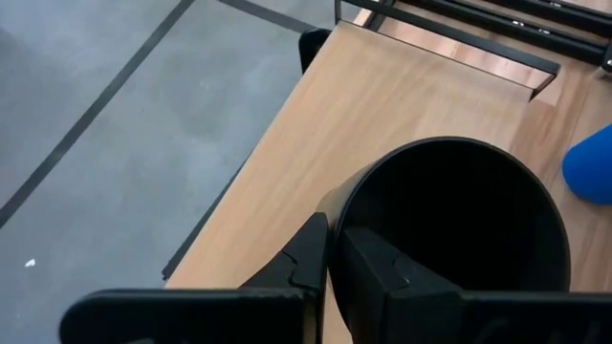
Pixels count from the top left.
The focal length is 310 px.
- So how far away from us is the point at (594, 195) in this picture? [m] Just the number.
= 0.363
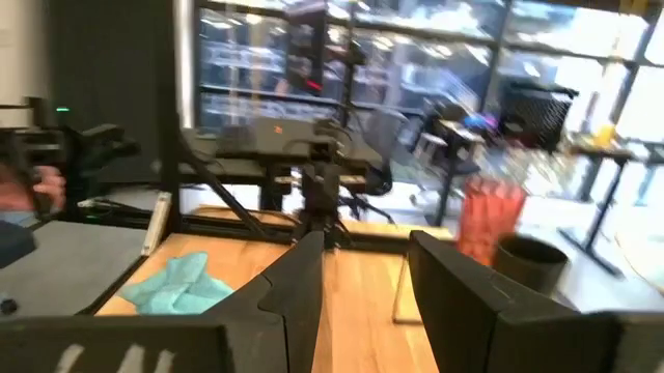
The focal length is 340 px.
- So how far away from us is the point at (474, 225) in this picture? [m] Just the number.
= 0.491
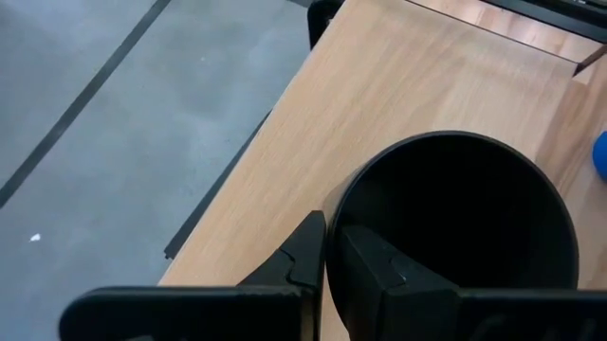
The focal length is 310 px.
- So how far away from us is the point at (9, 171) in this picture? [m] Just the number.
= 1.387
